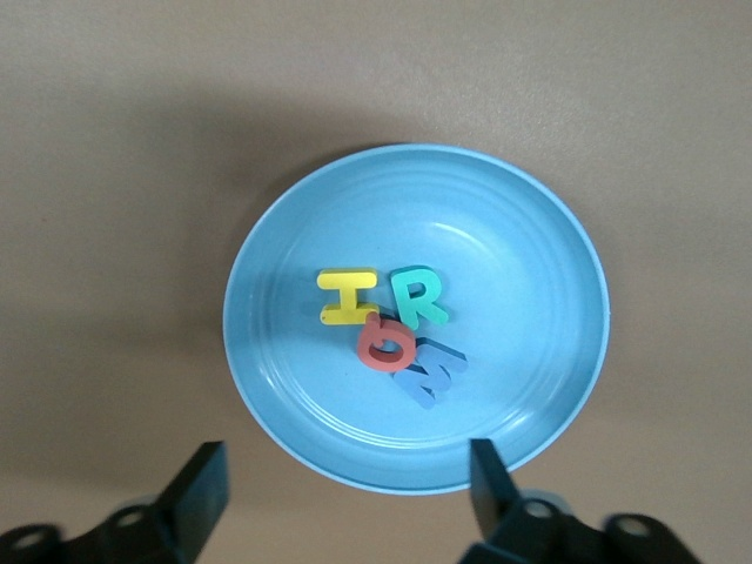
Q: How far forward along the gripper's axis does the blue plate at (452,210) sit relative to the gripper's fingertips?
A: 7.9 centimetres
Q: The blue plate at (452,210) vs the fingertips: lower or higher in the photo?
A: Higher
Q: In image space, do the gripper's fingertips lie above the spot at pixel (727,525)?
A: Yes
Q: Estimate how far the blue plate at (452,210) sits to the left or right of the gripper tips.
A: Right 4.9 centimetres
